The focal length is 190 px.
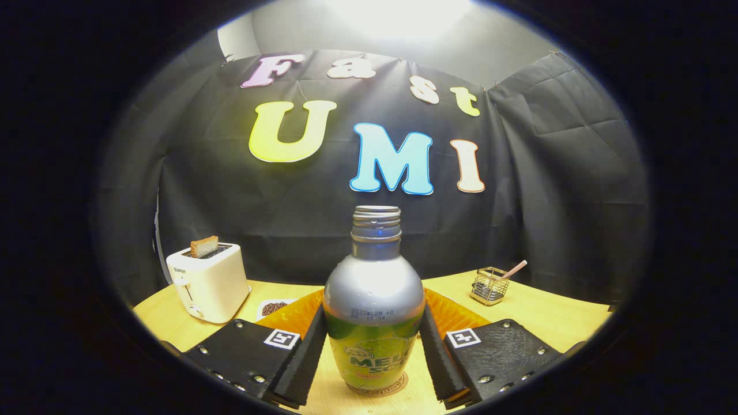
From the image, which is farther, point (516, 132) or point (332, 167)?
point (516, 132)

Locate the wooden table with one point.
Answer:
[553,322]

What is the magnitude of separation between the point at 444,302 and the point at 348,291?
6.6 cm

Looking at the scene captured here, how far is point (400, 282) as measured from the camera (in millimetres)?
96

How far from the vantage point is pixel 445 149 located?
71.0 cm

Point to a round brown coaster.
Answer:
[398,385]

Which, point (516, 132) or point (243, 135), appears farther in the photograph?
point (516, 132)

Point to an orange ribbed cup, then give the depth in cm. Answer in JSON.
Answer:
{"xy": [458, 316], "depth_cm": 8.9}

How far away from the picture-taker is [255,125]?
1.637ft

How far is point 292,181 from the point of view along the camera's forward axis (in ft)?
1.774

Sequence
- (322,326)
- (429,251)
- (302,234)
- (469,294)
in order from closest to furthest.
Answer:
(322,326) < (469,294) < (302,234) < (429,251)

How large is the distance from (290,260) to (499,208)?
3.061 feet

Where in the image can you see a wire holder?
[489,286]

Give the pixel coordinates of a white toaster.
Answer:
[210, 282]

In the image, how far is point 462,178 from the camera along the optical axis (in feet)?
2.386

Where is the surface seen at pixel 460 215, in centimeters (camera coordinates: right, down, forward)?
(35.1, 0.2, 71.4)

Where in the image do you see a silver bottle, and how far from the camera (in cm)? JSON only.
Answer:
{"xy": [373, 288], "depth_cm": 9.0}

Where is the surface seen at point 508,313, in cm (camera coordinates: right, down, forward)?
(30.5, 25.7, 28.9)

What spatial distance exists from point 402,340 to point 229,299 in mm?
374

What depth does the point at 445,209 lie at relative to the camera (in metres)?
0.693

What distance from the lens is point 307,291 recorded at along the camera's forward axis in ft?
1.591

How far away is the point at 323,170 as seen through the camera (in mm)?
568

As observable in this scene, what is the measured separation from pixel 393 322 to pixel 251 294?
500 mm
